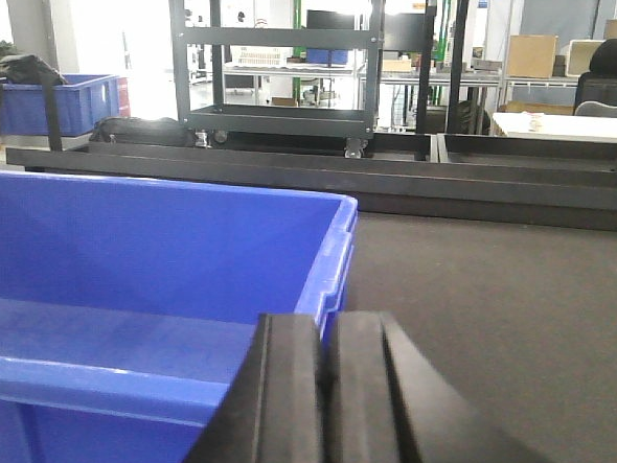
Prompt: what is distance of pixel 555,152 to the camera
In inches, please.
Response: 64.3 in

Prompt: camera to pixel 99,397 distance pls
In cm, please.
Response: 27.1 cm

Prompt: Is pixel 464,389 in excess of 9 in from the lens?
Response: yes

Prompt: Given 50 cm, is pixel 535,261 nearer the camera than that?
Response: no

